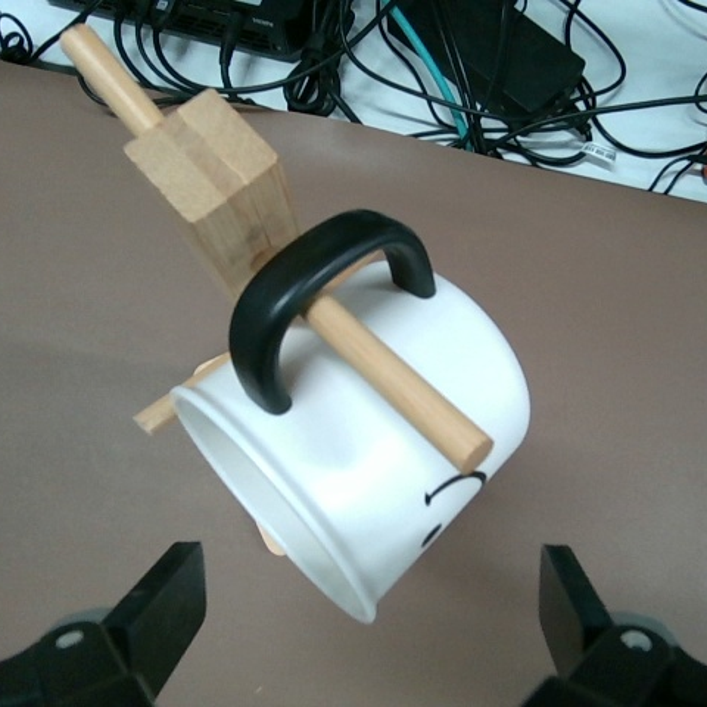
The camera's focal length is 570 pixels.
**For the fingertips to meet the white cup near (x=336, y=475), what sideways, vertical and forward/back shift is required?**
Left: 0.3 inches; up: 1.3 inches; back: 0.5 inches

